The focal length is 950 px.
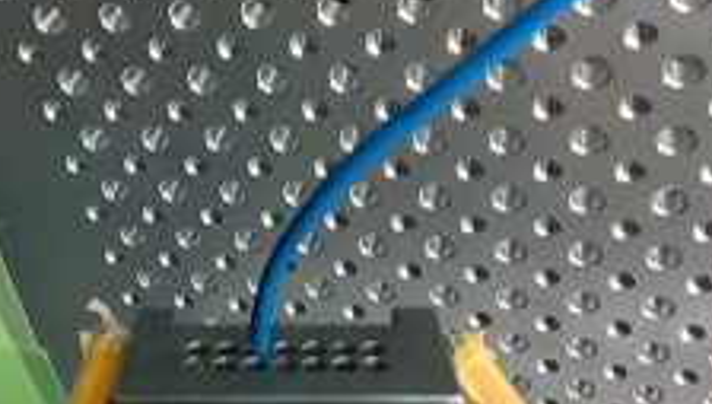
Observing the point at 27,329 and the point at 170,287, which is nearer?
the point at 170,287

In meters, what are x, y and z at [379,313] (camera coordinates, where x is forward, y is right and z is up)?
(0.311, 0.008, -0.036)

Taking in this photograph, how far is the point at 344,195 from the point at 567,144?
0.210 ft

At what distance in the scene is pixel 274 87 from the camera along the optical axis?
260 millimetres

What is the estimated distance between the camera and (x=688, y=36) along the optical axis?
0.749 ft

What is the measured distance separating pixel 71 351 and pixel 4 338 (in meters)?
0.028

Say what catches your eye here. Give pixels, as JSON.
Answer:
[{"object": "cable", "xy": [481, 65]}]

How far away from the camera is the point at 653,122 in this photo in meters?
0.245

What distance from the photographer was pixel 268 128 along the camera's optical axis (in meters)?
0.268

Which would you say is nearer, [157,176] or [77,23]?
[77,23]

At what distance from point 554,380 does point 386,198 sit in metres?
0.089

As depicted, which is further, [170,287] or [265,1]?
[170,287]

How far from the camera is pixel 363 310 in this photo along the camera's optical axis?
0.313 meters

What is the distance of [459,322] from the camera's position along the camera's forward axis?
306 mm

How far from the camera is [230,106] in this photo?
26.6 cm

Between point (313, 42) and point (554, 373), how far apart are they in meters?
0.137

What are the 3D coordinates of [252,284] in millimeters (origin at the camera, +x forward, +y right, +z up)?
(316, -34, -28)

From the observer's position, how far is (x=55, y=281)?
333 mm
